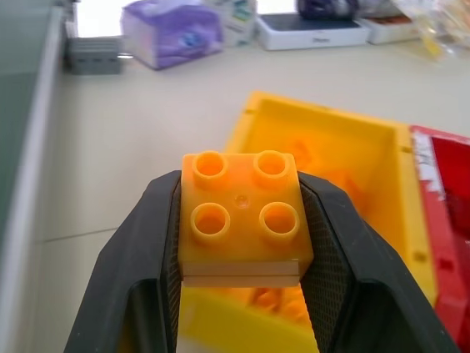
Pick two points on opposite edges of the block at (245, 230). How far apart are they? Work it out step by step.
Actual size ≈ 3.6 cm
Edge pixels: (245, 153), (245, 287)
Size in the image = 287 − 153 = 134 px
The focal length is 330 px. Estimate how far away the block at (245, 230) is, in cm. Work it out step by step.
Depth = focal length × actual size ÷ size in the image = 330 × 3.6 ÷ 134 = 8.9 cm
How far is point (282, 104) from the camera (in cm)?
26.6
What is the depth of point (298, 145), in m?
0.266
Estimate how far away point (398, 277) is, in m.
0.061
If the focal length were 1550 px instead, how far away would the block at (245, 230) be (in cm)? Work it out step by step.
Depth = focal length × actual size ÷ size in the image = 1550 × 3.6 ÷ 134 = 41.6 cm
